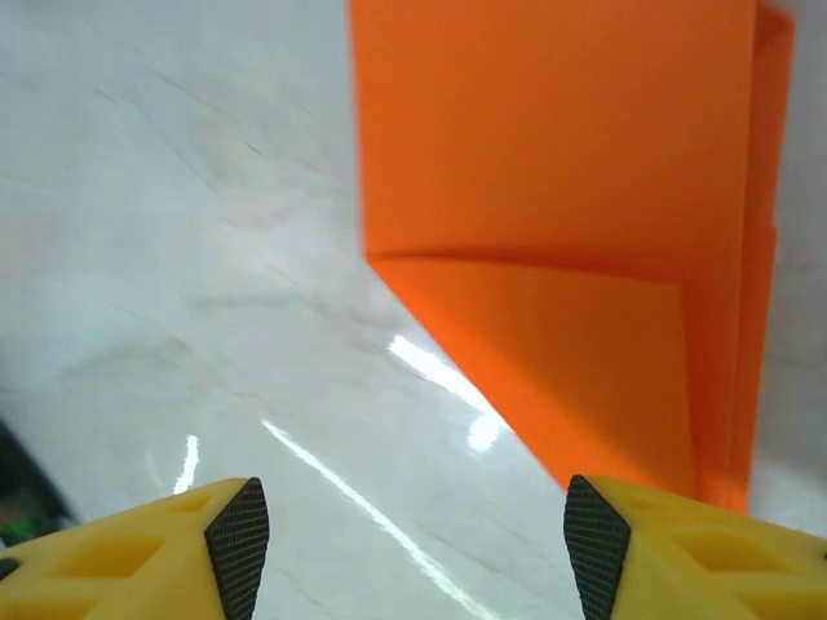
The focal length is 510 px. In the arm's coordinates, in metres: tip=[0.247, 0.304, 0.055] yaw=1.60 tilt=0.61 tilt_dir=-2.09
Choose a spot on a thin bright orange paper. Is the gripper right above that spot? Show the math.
Thin bright orange paper: pixel (570, 158)
Spot straight below the gripper: (511, 417)
Error right in the picture: about 0.014 m
Error up in the picture: about 0.066 m
Picture right, in the arm's axes = (cos(yaw), sin(yaw)) = (cos(1.60), sin(1.60)) = (-0.029, 1.000)
Picture up, in the arm's axes = (-sin(yaw), cos(yaw)) = (-1.000, -0.029)
Move = error right * picture right + error up * picture up = 0.014 * (-0.029, 1.000) + 0.066 * (-1.000, -0.029) = (-0.066, 0.012) m
Goal = tip + move = (0.247, 0.304) + (-0.066, 0.012) = (0.181, 0.316) m
Distance to move = sqrt((-0.066)^2 + 0.012^2) = 0.067 m
Lined up (within 0.02 m)? 0.067 >= 0.02, so no
